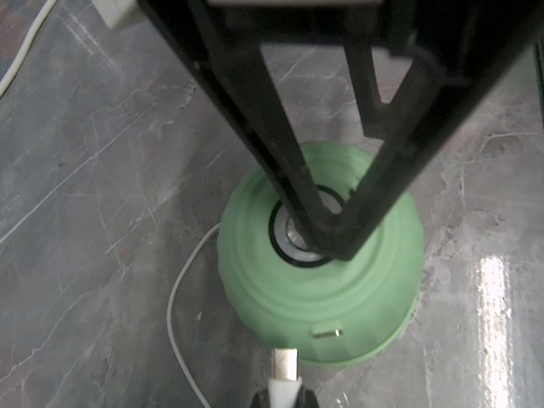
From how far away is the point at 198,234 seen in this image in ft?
0.825

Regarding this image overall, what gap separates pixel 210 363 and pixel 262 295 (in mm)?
135

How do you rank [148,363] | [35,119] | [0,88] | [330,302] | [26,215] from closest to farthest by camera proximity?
1. [330,302]
2. [148,363]
3. [26,215]
4. [35,119]
5. [0,88]

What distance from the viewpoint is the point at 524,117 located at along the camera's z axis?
21.7cm

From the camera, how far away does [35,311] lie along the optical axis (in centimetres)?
26.4

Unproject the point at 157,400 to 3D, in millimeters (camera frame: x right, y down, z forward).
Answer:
(-78, 126, 209)

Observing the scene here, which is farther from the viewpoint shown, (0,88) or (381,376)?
(0,88)

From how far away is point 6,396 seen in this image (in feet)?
0.789

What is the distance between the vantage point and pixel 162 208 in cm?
27.1

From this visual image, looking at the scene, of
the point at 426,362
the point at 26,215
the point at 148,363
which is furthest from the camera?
the point at 26,215

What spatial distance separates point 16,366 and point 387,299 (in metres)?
0.294

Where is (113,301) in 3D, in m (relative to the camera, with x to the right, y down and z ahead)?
(-0.124, 0.073, 0.248)

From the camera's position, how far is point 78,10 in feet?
1.407

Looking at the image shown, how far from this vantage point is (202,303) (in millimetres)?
227

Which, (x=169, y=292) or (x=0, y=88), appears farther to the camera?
(x=0, y=88)

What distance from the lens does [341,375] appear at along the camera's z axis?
184 mm

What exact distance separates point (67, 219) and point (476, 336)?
334mm

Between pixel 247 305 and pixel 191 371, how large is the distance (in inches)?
5.28

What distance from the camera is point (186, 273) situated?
0.789 ft

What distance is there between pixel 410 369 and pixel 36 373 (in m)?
0.273

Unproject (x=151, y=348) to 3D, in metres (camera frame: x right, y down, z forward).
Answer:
(-0.087, 0.098, 0.224)

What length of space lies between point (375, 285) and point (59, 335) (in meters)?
0.259
